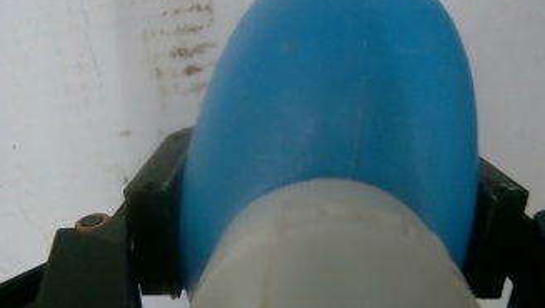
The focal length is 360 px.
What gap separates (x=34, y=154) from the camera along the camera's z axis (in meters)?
0.24

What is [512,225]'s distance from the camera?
0.248 feet

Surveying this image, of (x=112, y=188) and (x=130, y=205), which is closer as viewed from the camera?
(x=130, y=205)

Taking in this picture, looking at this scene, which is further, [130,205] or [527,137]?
[527,137]

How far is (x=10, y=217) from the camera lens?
251 millimetres

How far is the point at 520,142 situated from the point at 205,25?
0.650ft

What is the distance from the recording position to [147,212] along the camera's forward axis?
0.07 m

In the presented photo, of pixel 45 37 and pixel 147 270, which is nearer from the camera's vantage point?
pixel 147 270

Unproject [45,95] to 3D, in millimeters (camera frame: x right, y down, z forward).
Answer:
(-143, -37, 226)

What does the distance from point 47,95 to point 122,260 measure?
20.8 cm

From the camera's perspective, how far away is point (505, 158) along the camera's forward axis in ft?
0.71

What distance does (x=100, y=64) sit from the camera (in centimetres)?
21.8

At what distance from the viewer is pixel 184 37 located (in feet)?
0.69

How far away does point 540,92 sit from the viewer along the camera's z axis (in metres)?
0.20

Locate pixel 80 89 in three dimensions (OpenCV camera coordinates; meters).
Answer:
(-0.120, -0.041, 0.223)

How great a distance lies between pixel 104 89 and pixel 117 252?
185mm

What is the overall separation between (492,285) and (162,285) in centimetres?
7.2

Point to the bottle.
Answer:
(335, 90)
